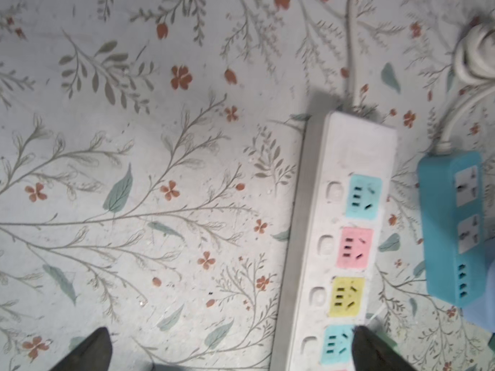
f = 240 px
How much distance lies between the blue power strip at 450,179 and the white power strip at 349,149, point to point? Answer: 0.130 m.
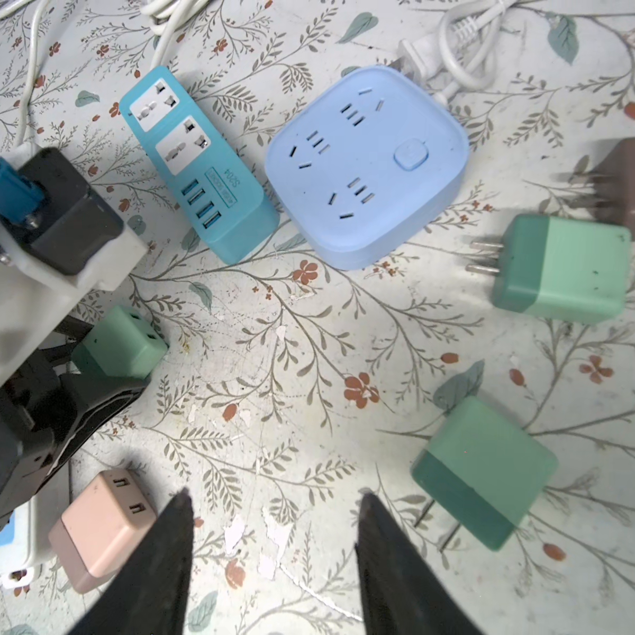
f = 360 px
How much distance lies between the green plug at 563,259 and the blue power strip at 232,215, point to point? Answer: 0.171 m.
